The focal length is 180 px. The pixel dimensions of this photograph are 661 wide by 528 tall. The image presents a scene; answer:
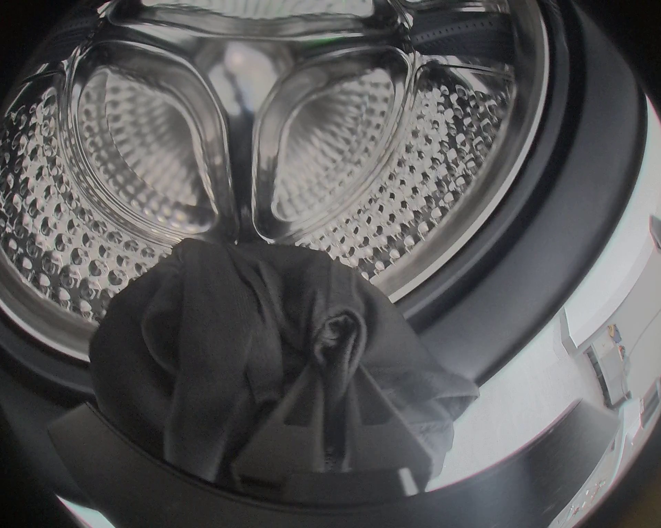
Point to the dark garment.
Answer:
(207, 329)

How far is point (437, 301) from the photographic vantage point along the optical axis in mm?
110

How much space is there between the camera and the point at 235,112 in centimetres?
13.8

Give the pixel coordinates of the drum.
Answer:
[137,158]

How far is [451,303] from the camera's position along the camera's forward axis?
106 mm
